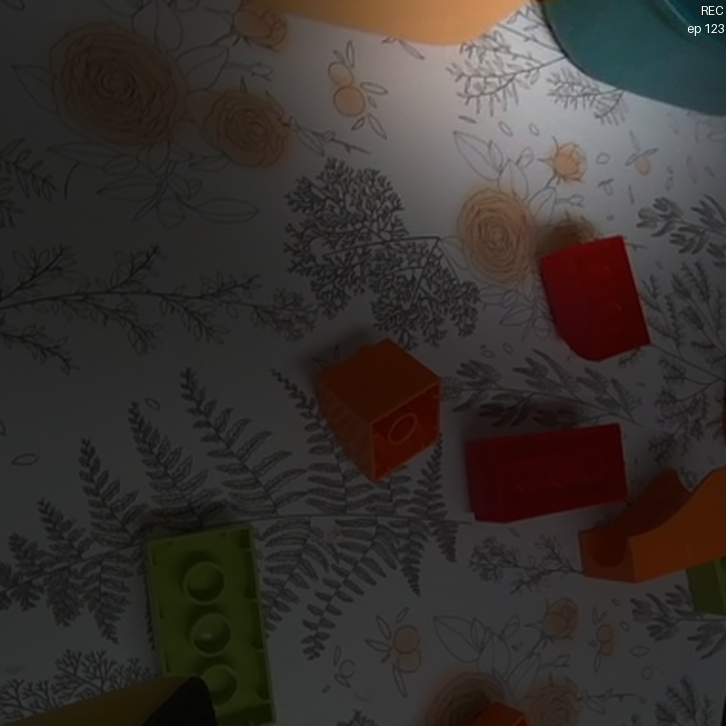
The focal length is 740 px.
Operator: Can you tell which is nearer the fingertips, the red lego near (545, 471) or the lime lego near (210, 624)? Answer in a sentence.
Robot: That would be the lime lego.
